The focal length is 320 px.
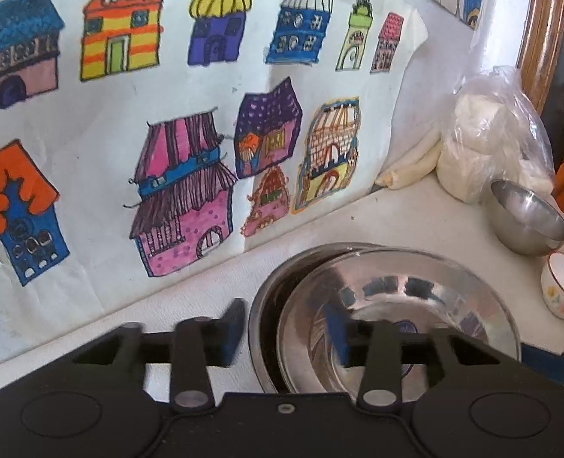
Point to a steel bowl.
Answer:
(529, 218)

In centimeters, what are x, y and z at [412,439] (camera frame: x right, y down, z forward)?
(2.4, 3.9, 4.6)

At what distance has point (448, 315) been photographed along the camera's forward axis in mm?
189

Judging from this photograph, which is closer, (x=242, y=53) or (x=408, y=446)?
(x=408, y=446)

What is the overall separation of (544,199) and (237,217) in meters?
0.426

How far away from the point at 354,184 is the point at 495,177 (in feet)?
0.716

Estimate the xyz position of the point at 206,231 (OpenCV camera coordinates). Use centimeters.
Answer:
(-5.4, 0.2, 22.6)

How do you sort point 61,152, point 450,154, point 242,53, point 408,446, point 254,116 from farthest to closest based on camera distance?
point 450,154
point 254,116
point 242,53
point 61,152
point 408,446

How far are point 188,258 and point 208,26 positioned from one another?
157 millimetres

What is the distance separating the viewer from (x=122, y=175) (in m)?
0.157

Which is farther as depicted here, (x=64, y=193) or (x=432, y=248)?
(x=432, y=248)

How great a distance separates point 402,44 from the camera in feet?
0.863

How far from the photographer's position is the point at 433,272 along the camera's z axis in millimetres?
201

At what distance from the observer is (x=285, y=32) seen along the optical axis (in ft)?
0.568

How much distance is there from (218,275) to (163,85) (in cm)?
14.2

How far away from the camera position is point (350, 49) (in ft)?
0.731

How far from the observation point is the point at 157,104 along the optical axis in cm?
14.9

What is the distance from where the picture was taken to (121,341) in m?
0.081
